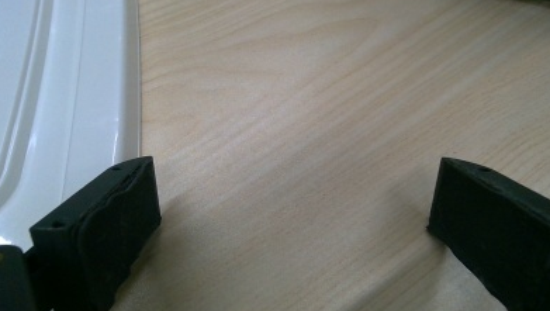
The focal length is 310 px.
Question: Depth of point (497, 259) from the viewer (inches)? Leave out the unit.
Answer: 3

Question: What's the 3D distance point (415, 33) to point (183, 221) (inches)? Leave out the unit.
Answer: 5

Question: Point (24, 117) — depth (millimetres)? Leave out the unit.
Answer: 118

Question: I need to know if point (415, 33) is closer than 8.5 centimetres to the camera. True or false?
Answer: False

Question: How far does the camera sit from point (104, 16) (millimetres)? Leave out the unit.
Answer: 141

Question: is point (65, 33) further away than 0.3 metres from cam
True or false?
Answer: False

